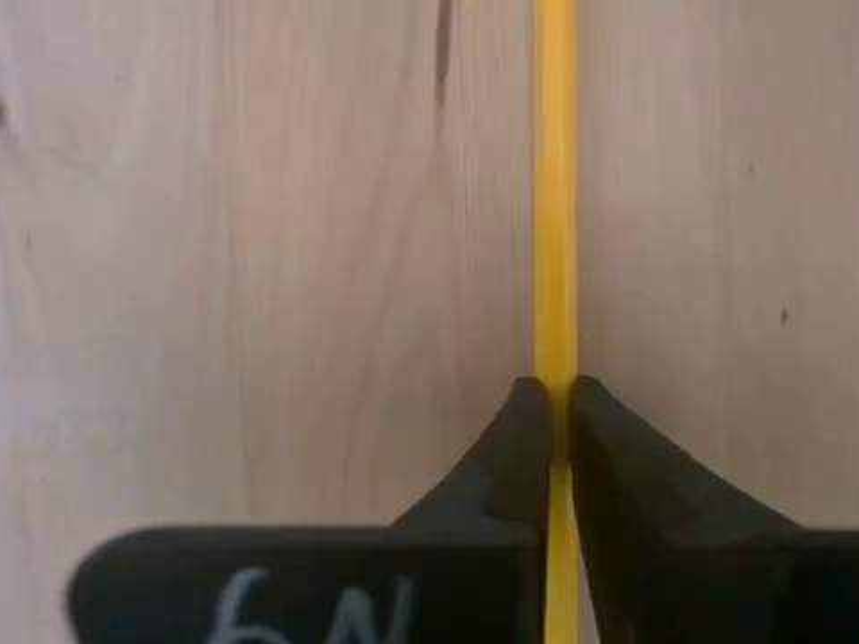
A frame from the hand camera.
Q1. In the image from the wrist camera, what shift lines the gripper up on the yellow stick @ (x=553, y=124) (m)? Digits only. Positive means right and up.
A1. [-0.003, 0.053]

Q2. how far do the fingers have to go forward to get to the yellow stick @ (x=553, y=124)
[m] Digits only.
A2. 0.006

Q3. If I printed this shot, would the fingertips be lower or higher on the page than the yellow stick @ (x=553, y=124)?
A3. lower

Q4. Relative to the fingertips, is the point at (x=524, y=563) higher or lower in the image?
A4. lower

